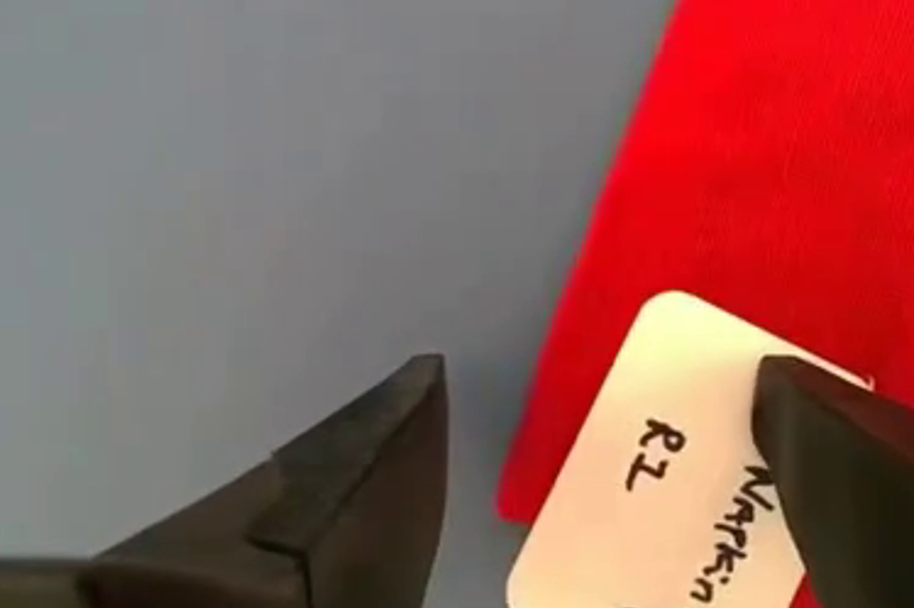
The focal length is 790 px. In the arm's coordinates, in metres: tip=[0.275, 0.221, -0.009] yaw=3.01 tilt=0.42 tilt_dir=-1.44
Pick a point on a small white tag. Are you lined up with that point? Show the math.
Small white tag: at (673, 492)
Going straight down, the gripper lands at: (617, 403)
Error right in the image ≈ 0.008 m
Error up in the image ≈ -0.012 m
Image right, in the arm's axes = (cos(yaw), sin(yaw)) = (cos(3.01), sin(3.01)) = (-0.991, 0.131)
Image up, in the arm's axes = (-sin(yaw), cos(yaw)) = (-0.131, -0.991)
Move = error right × image right + error up × image up = 0.008 × (-0.991, 0.131) + (-0.012) × (-0.131, -0.991) = (-0.006, 0.013) m
Target = tip + move = (0.275, 0.221) + (-0.006, 0.013) = (0.269, 0.234) m
Distance to move = √((-0.006)² + 0.013²) = 0.014 m
Lined up (within 0.02 m)? 0.014 < 0.02, so yes
